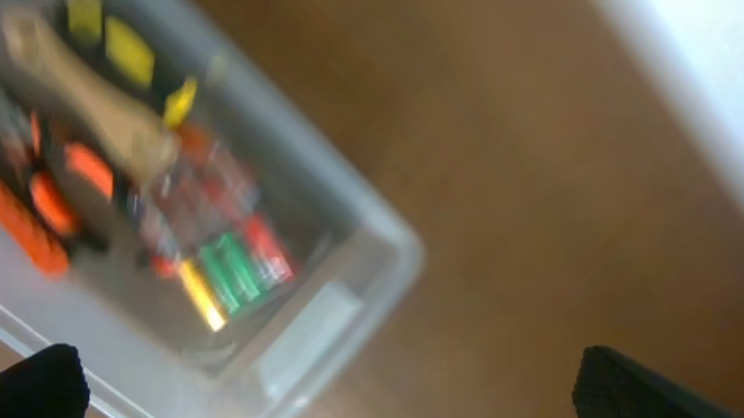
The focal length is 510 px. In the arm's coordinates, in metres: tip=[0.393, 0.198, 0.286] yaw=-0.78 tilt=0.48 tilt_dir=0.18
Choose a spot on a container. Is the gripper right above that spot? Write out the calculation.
Container: at (204, 392)
Where the gripper would land: (217, 216)
Error right in the image: about -0.009 m
Error up in the image: about -0.134 m
Image right, in the arm's axes = (cos(yaw), sin(yaw)) = (cos(-0.78), sin(-0.78)) = (0.711, -0.703)
Image up, in the arm's axes = (-sin(yaw), cos(yaw)) = (0.703, 0.711)
Move = error right * image right + error up * image up = -0.009 * (0.711, -0.703) + (-0.134) * (0.703, 0.711) = (-0.101, -0.089) m
Target = tip + move = (0.393, 0.198) + (-0.101, -0.089) = (0.292, 0.109) m
Distance to move = sqrt((-0.101)^2 + (-0.089)^2) = 0.135 m
Lined up (within 0.02 m)? 0.135 >= 0.02, so no
